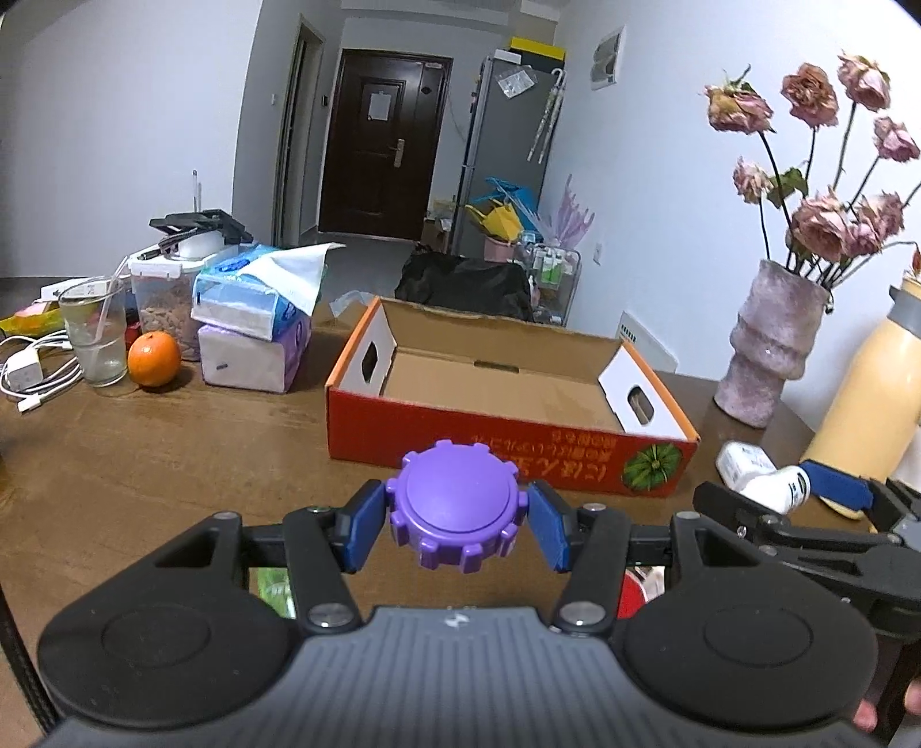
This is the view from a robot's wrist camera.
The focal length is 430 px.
Planning a pinch grasp on the purple gear knob: how wide is it (cm)?
Answer:
About 4.5 centimeters, judging by the image.
